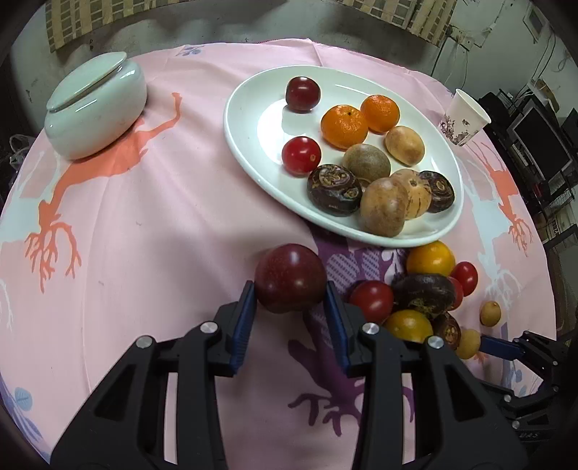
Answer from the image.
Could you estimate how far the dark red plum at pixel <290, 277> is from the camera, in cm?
10.7 cm
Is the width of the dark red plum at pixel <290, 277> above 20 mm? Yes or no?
Yes
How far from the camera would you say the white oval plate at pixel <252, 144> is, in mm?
180 mm
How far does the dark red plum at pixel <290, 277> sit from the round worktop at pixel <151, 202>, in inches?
4.8 in
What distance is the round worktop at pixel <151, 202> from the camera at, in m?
0.147 m
